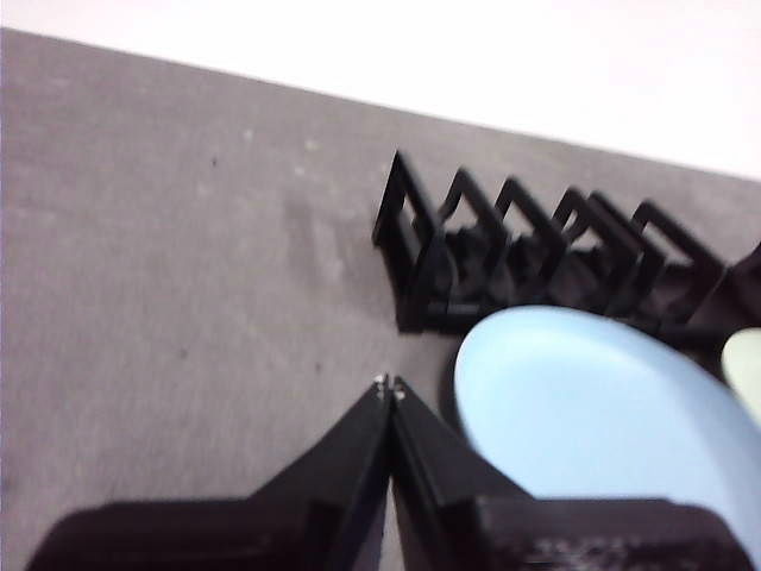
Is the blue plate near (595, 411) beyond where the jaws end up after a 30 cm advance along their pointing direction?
No.
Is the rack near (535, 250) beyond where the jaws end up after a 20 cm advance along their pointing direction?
Yes.
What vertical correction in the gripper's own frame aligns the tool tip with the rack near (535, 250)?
The TCP, moving up or down in gripper coordinates to center on the rack near (535, 250), needs to go 5.4 cm down.
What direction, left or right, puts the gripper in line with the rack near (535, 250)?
Easy: right.
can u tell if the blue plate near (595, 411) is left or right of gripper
Should be right.
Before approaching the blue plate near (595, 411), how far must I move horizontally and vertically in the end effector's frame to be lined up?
It's 13.4 cm to the right and 12.8 cm down.
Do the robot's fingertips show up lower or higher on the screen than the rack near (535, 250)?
The robot's fingertips are lower in the photo.
